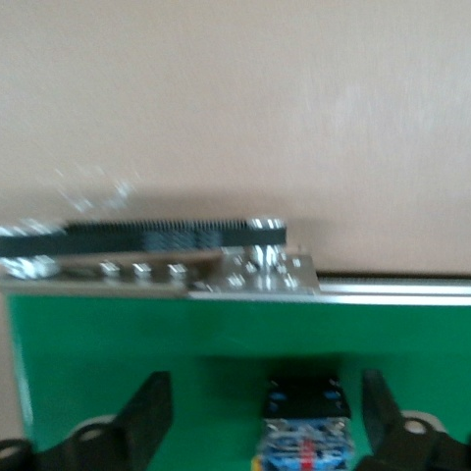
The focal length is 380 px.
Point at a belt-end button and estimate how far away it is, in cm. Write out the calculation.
Location: (304, 420)
Opposite edges: (263, 424), (348, 424)
Apparent size = 348 - 263 = 85 px
Real size ~ 3.5 cm
Distance from the camera = focal length * real size / apparent size = 380 * 3.5 / 85 = 15.6 cm
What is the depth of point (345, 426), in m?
0.154
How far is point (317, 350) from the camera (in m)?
0.166
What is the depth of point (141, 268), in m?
0.167
